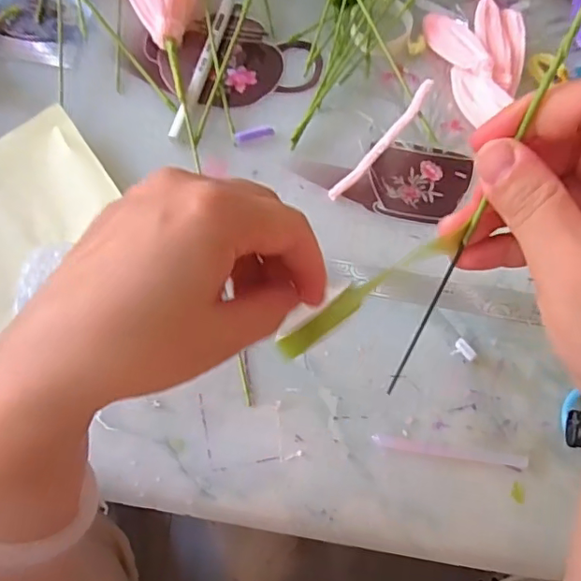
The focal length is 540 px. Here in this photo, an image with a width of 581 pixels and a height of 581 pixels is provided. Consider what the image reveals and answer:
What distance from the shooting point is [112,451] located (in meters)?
0.33

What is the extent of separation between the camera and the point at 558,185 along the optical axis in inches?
7.14

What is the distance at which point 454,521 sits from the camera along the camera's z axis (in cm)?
31.6

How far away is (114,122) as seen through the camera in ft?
1.41

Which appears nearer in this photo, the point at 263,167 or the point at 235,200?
the point at 235,200

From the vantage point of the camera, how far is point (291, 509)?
0.32m

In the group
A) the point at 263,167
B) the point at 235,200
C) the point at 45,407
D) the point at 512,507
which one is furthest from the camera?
the point at 263,167

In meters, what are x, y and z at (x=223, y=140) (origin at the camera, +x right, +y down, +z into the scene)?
(-0.049, -0.107, 0.423)

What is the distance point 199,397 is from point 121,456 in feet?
0.20

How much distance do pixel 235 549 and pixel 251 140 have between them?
53.0 centimetres

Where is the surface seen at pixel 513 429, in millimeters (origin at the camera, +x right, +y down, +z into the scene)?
(144, 90, 334)

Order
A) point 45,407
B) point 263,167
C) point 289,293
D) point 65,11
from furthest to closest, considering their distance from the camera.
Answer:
point 65,11 → point 263,167 → point 289,293 → point 45,407

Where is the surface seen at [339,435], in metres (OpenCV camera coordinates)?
(0.031, 0.093, 0.335)

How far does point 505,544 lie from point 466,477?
1.79 inches

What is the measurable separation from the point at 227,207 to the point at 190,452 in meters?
0.19

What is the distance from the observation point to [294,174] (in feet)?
1.37

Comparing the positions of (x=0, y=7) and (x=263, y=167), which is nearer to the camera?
(x=263, y=167)

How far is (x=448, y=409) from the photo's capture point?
1.121 feet

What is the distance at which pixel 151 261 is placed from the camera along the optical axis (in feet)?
0.60

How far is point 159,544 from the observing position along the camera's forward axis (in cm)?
69.1

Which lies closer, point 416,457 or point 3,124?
point 416,457

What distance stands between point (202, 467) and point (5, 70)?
0.34m

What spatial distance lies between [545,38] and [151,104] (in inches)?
12.94
